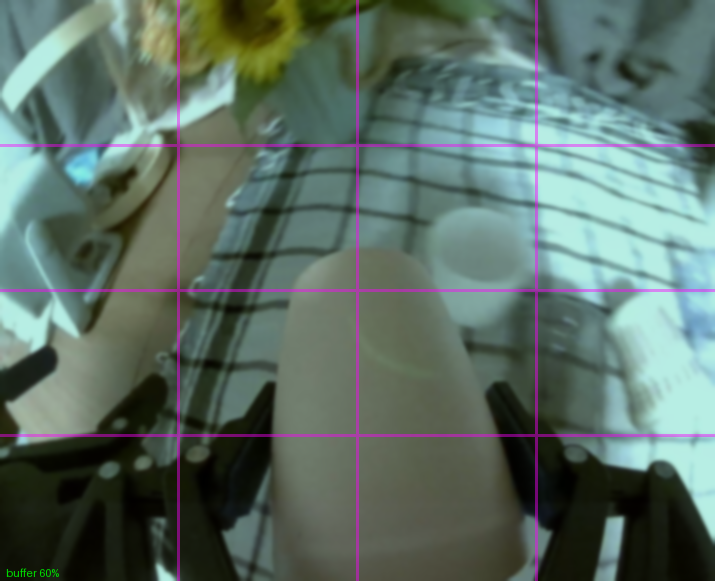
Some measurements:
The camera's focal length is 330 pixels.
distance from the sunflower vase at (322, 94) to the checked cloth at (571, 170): 27.7 centimeters
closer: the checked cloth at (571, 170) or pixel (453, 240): pixel (453, 240)
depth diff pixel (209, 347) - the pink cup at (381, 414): 18.6 centimeters
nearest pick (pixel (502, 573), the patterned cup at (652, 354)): pixel (502, 573)
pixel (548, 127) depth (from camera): 33.4 centimeters
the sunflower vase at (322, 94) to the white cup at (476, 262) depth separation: 8.9 centimeters
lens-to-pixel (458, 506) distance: 6.1 centimeters
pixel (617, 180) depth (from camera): 28.6 centimeters
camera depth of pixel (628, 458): 16.7 centimeters
